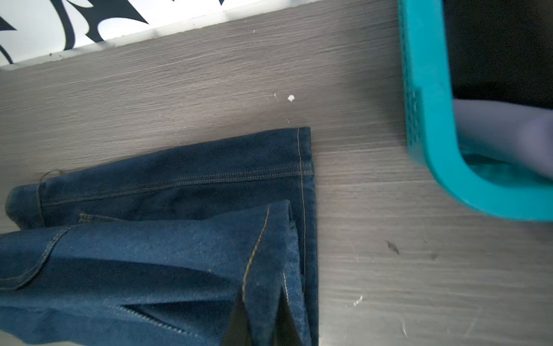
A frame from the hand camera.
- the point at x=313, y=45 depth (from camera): 0.231 metres.
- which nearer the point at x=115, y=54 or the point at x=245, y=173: The point at x=245, y=173.
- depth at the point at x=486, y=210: 0.093 metres.
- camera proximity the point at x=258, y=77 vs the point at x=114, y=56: The point at x=258, y=77.
